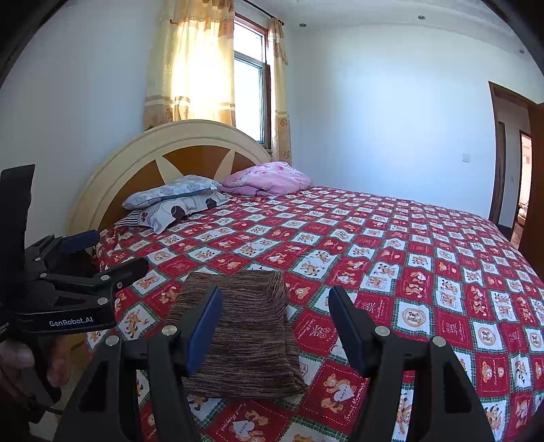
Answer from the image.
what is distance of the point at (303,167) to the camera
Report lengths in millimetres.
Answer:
2468 millimeters
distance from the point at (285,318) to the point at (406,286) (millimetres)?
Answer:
301 millimeters
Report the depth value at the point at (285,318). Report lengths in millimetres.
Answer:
288 millimeters
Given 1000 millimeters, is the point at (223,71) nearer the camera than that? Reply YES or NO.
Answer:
NO
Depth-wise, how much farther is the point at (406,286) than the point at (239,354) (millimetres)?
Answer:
157 millimeters
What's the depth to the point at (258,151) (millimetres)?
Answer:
1731 millimeters
